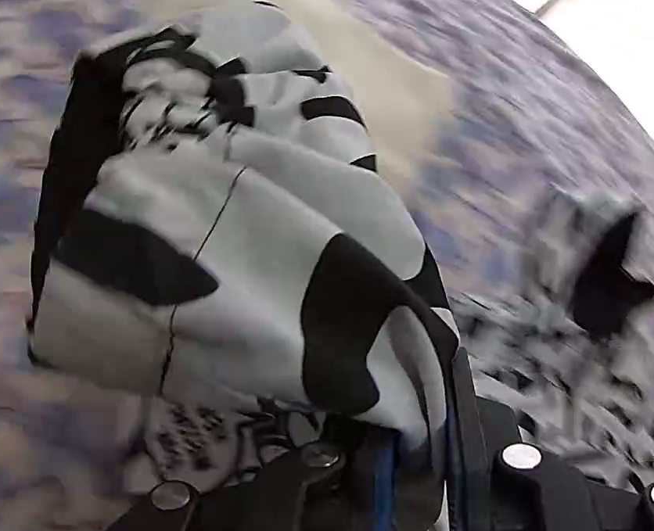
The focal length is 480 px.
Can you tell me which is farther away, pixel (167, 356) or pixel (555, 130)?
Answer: Pixel (555, 130).
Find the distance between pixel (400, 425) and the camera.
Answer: The camera is 86mm from pixel (400, 425).
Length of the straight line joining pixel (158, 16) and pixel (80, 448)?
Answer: Roughly 317mm.
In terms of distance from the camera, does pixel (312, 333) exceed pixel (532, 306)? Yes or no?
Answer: no
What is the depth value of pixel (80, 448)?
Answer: Maybe 259mm.
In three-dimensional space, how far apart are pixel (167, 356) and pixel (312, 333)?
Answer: Roughly 26mm in a straight line.
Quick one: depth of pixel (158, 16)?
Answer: Maybe 333mm.
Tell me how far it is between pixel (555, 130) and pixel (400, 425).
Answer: It's about 817mm.
